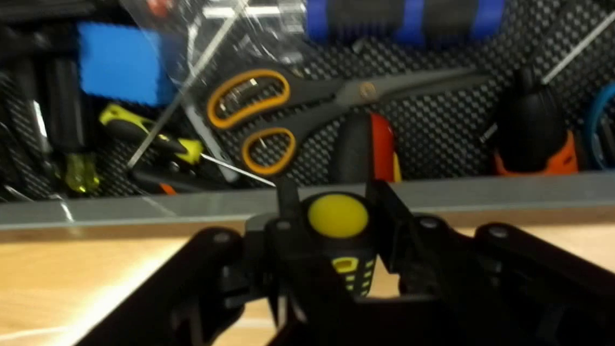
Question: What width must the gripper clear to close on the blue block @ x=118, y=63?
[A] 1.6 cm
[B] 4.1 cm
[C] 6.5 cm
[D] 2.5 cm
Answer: [C]

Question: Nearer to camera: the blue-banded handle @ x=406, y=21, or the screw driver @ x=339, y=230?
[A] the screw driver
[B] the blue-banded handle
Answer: [A]

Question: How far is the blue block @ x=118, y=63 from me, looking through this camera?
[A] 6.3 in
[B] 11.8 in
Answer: [B]

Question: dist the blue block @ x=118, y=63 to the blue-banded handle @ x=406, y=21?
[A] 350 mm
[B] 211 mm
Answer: [B]

